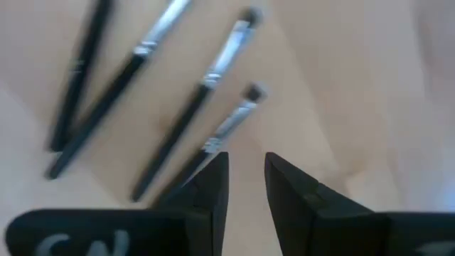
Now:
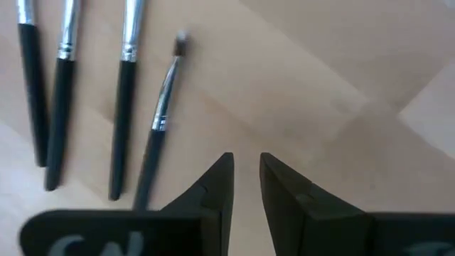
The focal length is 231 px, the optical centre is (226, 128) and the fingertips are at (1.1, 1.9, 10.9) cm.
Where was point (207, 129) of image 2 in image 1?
[246, 162]
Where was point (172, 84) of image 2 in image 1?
[242, 120]
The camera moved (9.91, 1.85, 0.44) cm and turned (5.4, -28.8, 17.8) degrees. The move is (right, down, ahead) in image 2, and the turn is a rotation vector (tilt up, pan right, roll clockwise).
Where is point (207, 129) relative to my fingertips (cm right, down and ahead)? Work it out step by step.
Match in image 1: (246, 162)
Lens distortion: small
With the camera's turn undone = (246, 162) rotated by (-5.4, 28.8, -17.8) degrees = (397, 164)
Shift in x = 397 − 207 = 190 px
Pixels from centre = 397 − 226 = 171 px
Depth = (focal length × move right − pixels from centre × move ahead) / shift = (231 × 9.91 − 171 × 0.44) / 190 = (2289.21 − 75.24) / 190 = 2213.97 / 190 = 11.7 cm
Right of the camera = (x − centre x) × depth / focal length = (207 − 226) × 11.7 / 231 = -1.0 cm
Down from the camera = (y − centre y) × depth / focal length = (129 − 128) × 11.7 / 231 = 0.1 cm
From the fingertips = (right, down, depth) − fingertips = (-1.0, 0.1, 11.7) − (1.1, 1.9, 10.9) = (-2.1, -1.8, 0.8) cm
Would the fingertips close on that exact spot? maybe
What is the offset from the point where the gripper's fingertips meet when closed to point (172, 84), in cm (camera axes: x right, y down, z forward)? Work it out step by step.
Match in image 1: (242, 120)
Lens distortion: small
With the camera's turn undone = (242, 120) rotated by (-5.4, 28.8, -17.8) degrees = (372, 117)
Shift in x = 372 − 172 = 200 px
Pixels from centre = 372 − 226 = 146 px
Depth = (focal length × move right − pixels from centre × move ahead) / shift = (231 × 9.91 − 146 × 0.44) / 200 = (2289.21 − 64.24) / 200 = 2224.97 / 200 = 11.1 cm
Right of the camera = (x − centre x) × depth / focal length = (172 − 226) × 11.1 / 231 = -2.6 cm
Down from the camera = (y − centre y) × depth / focal length = (84 − 128) × 11.1 / 231 = -2.1 cm
From the fingertips = (right, down, depth) − fingertips = (-2.6, -2.1, 11.1) − (1.1, 1.9, 10.9) = (-3.7, -4.0, 0.2) cm
Would the fingertips close on that exact spot? no
